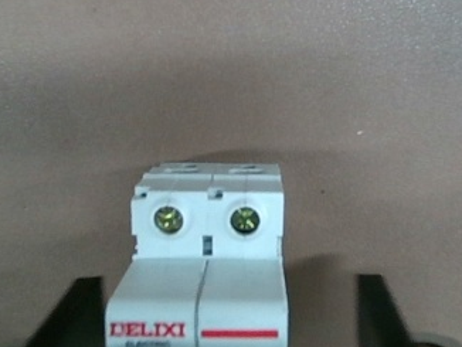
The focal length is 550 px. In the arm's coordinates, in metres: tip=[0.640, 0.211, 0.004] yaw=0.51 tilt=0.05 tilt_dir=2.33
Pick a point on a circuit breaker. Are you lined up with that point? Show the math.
Circuit breaker: pixel (197, 306)
Going straight down, the gripper lands at: (229, 295)
Offset right in the picture ≈ -0.002 m
Offset up in the picture ≈ 0.021 m
Picture right, in the arm's axes = (cos(yaw), sin(yaw)) = (cos(0.51), sin(0.51)) = (0.873, 0.488)
Picture up, in the arm's axes = (-sin(yaw), cos(yaw)) = (-0.488, 0.873)
Move = offset right × picture right + offset up × picture up = -0.002 × (0.873, 0.488) + 0.021 × (-0.488, 0.873) = (-0.012, 0.017) m
New position = tip + move = (0.640, 0.211) + (-0.012, 0.017) = (0.628, 0.228) m
Length of the move = √((-0.012)² + 0.017²) = 0.021 m
Lined up (within 0.02 m)? 0.021 ≥ 0.02, so no
